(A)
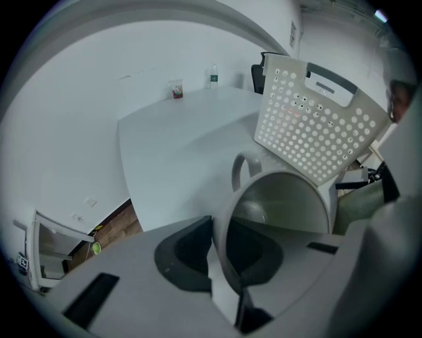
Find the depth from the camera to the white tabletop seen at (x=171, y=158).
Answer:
237 millimetres
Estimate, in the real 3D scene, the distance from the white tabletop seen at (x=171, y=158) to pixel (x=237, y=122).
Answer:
263 millimetres
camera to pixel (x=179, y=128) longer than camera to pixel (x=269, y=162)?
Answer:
yes
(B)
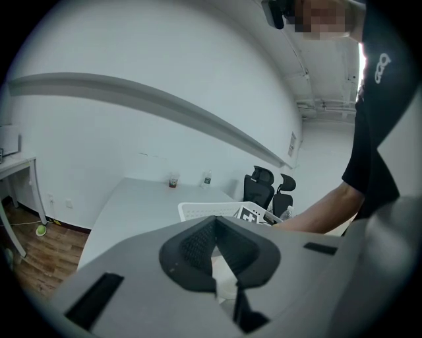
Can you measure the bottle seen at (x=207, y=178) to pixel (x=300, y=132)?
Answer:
3073 millimetres
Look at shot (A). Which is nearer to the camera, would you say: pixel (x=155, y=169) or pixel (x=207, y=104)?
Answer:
pixel (x=155, y=169)
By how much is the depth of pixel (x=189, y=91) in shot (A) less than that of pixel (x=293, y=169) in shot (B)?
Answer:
1757 millimetres
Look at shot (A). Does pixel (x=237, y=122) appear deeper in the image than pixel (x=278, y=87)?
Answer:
yes
